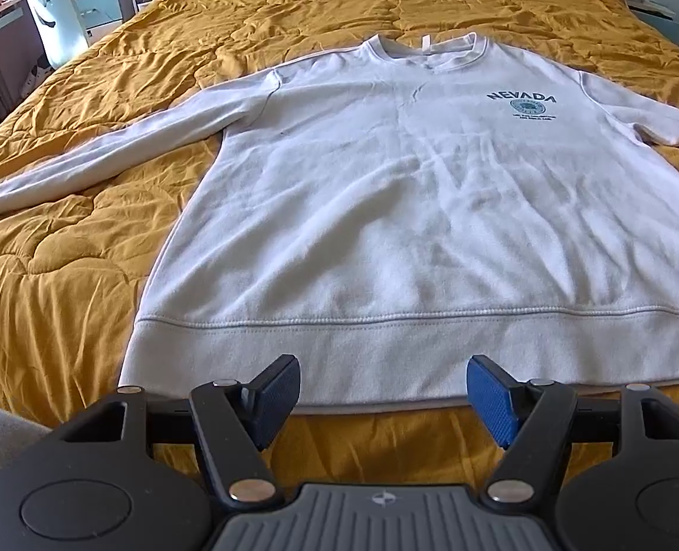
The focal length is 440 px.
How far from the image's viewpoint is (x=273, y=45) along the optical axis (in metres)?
0.713

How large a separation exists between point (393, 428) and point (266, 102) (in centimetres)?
41.1

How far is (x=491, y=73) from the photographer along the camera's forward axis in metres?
0.554

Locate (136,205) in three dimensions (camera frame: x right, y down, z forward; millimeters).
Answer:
(-190, -63, 378)

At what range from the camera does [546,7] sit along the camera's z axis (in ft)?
2.882

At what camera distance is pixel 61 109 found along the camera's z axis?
62.1cm

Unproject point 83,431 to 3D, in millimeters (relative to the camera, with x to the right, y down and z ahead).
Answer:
(-54, 33, 77)

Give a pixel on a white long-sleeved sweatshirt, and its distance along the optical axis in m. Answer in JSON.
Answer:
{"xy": [439, 219], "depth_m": 0.319}

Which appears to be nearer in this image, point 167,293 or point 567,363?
point 567,363

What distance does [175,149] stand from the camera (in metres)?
0.453

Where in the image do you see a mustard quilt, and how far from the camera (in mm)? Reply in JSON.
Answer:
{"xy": [56, 278], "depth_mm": 292}

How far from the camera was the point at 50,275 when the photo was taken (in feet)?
0.973

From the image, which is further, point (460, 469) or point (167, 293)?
point (167, 293)

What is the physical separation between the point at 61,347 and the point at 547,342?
1.039ft

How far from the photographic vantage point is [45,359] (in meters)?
0.270

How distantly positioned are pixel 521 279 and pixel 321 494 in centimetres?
22.4

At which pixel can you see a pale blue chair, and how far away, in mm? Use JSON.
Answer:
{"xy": [56, 16], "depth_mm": 1006}

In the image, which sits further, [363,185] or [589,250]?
[363,185]

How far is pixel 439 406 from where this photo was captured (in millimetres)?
225

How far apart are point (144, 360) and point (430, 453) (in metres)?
0.168
